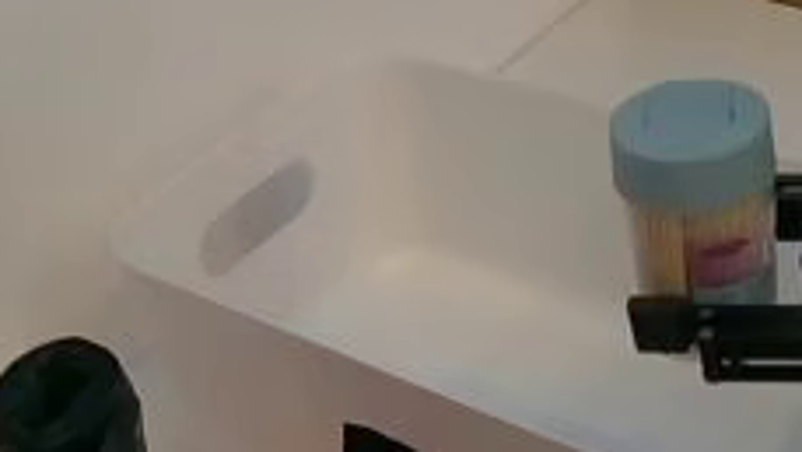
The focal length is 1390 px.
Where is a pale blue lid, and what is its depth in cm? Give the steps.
Location: (695, 145)
Edges: (611, 145), (772, 145)
Apparent span = 772 − 611 = 161 px
Physical span ≈ 4.9 cm
Distance from the camera = focal length × physical span / apparent span = 1390 × 4.9 / 161 = 42.3 cm
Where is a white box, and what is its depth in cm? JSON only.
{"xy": [397, 257], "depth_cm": 70.9}
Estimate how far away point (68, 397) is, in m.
0.411
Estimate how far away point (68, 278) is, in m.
0.615
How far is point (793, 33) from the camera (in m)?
0.928
